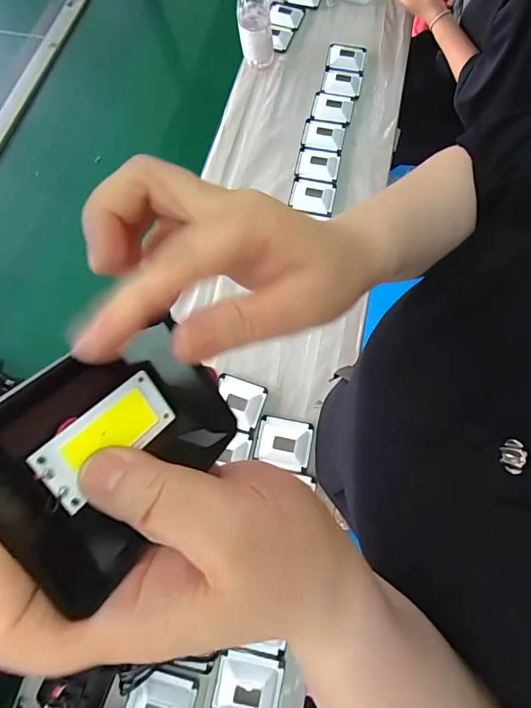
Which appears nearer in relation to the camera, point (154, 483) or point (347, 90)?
point (154, 483)

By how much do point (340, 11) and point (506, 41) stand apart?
0.40m

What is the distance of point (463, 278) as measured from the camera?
8.87 inches

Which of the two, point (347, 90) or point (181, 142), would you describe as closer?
point (347, 90)

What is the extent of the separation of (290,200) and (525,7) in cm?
48.3

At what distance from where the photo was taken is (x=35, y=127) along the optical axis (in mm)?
775

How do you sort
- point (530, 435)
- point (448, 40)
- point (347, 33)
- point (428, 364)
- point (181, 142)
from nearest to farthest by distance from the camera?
point (530, 435), point (428, 364), point (448, 40), point (347, 33), point (181, 142)

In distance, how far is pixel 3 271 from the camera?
31.67 inches

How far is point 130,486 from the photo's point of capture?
5.70 inches

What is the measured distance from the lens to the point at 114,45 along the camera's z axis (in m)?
1.23

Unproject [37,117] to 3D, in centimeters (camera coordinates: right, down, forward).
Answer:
(-44.9, -47.5, 77.9)

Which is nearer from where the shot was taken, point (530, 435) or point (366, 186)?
point (530, 435)

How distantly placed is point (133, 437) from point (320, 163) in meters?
0.68

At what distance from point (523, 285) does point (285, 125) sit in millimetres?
684

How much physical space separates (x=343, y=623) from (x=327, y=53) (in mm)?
941

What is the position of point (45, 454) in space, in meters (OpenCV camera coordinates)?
(-0.067, 0.029, 0.143)

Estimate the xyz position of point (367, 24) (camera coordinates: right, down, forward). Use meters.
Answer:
(0.224, -0.731, 0.750)

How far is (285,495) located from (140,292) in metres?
0.09

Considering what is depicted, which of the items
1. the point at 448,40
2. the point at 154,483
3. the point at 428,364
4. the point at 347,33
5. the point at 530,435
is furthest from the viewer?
the point at 347,33

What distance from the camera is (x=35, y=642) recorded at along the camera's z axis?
5.10 inches

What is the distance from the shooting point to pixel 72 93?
847 millimetres

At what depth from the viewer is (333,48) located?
73.2cm

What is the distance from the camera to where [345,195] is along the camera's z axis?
0.69 m
